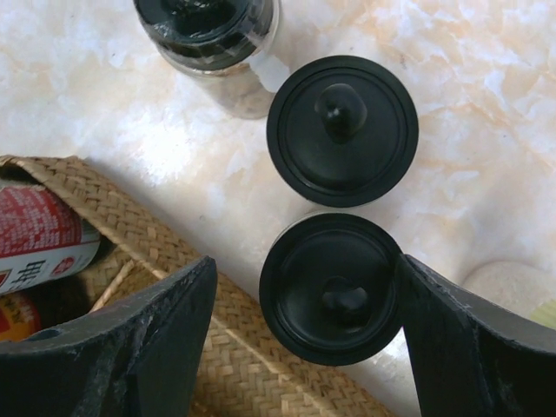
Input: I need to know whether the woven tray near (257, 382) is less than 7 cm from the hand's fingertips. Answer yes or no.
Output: no
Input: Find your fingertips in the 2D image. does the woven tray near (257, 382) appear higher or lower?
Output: lower
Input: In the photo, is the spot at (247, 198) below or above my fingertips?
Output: above
